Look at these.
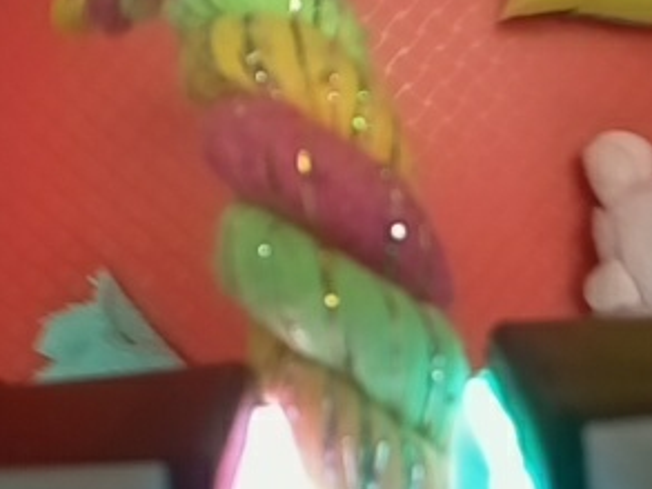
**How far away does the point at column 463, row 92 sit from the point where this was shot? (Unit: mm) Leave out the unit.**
232

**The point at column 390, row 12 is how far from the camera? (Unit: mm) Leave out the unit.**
231

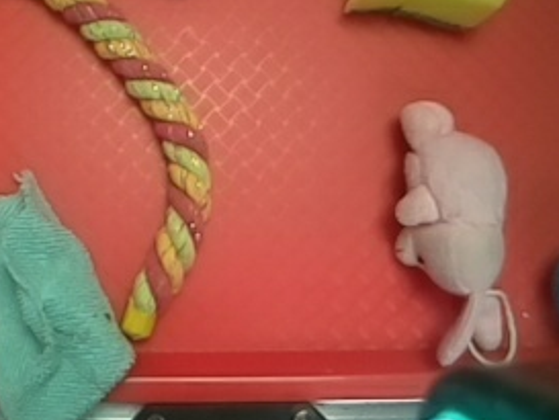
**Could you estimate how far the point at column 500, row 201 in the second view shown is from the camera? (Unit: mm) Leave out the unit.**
273

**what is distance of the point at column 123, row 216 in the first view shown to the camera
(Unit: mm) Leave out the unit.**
242

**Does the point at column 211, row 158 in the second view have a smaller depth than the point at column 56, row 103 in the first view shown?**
no

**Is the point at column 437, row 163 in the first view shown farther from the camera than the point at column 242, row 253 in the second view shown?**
no

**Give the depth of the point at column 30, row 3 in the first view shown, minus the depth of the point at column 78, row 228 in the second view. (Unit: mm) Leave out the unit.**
-36

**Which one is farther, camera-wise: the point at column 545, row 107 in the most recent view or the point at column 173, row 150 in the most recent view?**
point at column 545, row 107 in the most recent view

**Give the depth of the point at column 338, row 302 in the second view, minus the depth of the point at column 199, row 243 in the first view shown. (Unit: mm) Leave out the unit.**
49

